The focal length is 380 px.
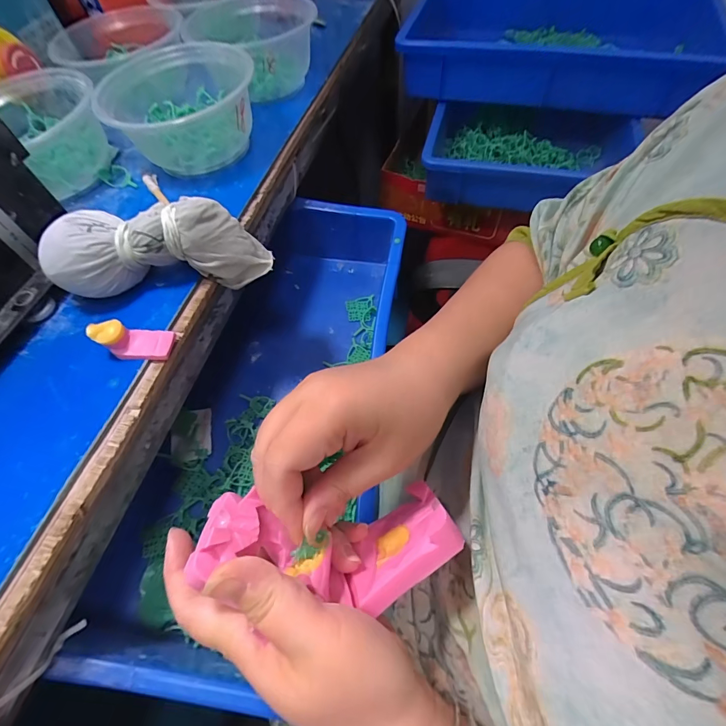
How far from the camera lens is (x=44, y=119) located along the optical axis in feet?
1.18

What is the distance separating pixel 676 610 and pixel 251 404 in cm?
34.1

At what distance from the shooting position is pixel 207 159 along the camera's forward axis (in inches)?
13.22

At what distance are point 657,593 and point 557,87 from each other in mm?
655

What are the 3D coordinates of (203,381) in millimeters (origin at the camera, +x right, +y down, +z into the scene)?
(-165, 20, 391)

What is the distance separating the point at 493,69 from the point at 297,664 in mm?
730

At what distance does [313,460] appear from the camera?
0.17 metres

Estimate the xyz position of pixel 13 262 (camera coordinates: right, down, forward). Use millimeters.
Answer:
(-245, -71, 264)

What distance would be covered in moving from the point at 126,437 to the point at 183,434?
13.6cm

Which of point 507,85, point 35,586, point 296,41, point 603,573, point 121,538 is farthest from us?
point 507,85

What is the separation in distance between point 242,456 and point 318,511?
0.20 meters

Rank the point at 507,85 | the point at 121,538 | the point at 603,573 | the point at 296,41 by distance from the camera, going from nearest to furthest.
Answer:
the point at 603,573 < the point at 121,538 < the point at 296,41 < the point at 507,85

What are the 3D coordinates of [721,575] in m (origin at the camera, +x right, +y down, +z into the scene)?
(0.114, 0.068, 0.120)

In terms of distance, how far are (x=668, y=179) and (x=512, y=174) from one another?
0.35m

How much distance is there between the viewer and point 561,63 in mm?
507

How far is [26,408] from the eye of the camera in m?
0.24

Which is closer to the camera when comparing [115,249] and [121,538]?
[115,249]

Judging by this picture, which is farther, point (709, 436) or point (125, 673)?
point (125, 673)

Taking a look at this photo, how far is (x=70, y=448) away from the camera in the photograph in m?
0.22

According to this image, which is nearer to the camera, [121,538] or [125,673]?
[125,673]

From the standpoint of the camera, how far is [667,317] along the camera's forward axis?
15.2 centimetres

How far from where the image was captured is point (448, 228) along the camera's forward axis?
680 mm

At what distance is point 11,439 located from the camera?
0.23 m
